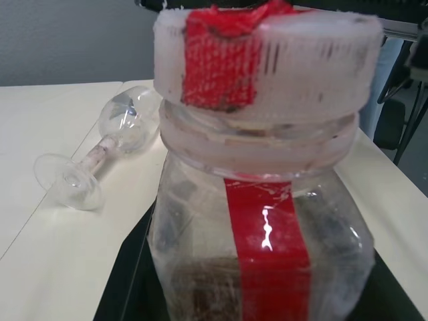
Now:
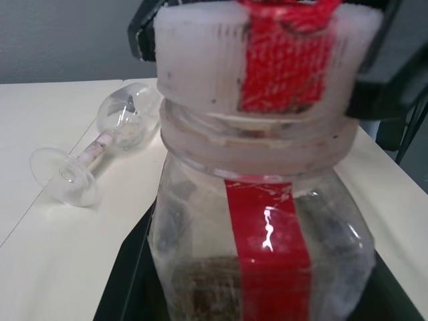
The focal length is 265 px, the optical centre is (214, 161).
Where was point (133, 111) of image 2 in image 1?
[134, 114]
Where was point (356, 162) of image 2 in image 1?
[355, 162]
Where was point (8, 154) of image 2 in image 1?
[11, 159]
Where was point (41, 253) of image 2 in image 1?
[47, 256]
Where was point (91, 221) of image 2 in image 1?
[95, 224]
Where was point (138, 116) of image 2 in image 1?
[140, 119]
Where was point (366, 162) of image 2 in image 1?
[366, 162]
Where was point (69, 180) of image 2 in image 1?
[73, 185]
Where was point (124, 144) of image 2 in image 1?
[126, 147]
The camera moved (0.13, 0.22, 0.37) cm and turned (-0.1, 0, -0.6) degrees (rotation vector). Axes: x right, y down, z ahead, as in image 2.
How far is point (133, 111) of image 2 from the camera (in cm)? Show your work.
In image 1: (134, 114)
Lens distortion: small
Corrected for the turn = (134, 114) rotated by (0.1, 0, 0.6) degrees = (134, 113)
Parallax in y = 113 − 111 = 2 px, too small to triangulate
Depth ≈ 36.4 cm
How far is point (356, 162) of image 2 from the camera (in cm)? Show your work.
In image 1: (355, 162)
Lens distortion: small
Corrected for the turn = (355, 162) rotated by (0.1, 0, 0.6) degrees = (355, 163)
Parallax in x = 355 − 356 = -1 px, too small to triangulate
Depth ≈ 30.2 cm
